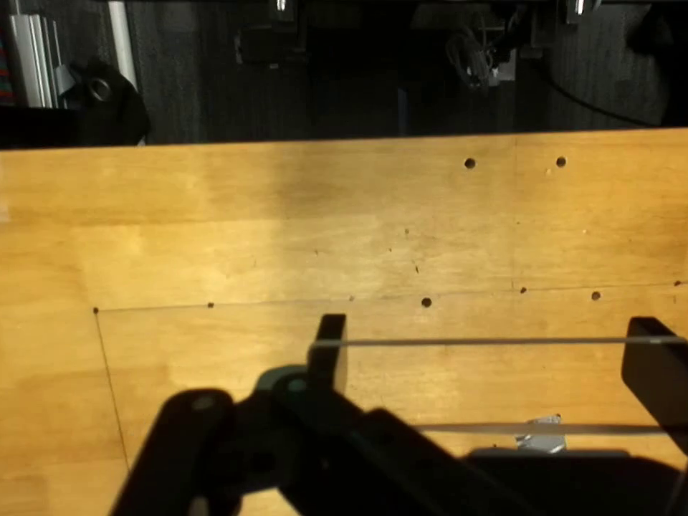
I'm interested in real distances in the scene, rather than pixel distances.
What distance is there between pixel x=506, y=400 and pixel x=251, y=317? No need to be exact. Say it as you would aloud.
Twenty-six centimetres.
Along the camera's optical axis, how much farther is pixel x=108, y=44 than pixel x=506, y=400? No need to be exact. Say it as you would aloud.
Seventy-six centimetres.
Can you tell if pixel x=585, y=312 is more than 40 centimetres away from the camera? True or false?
True.
